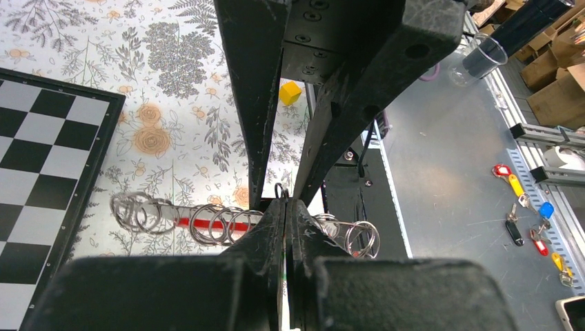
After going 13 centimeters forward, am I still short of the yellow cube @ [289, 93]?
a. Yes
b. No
a. Yes
